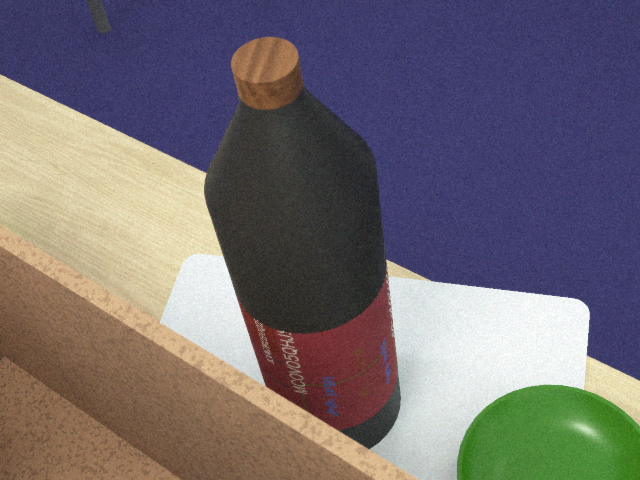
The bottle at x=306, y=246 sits 461 mm from the camera.
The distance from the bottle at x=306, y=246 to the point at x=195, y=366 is 77 mm.
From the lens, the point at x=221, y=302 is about 730 mm away.
